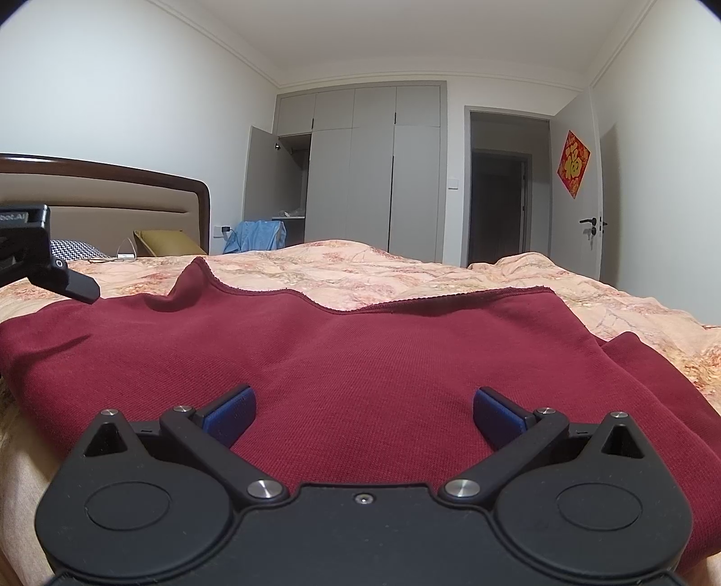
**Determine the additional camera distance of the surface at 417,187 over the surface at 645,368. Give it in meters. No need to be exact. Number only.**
2.7

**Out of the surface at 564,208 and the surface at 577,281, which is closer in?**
surface at 577,281

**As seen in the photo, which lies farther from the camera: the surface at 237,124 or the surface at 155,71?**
surface at 237,124

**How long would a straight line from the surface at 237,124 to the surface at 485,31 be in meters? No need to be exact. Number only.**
2.3

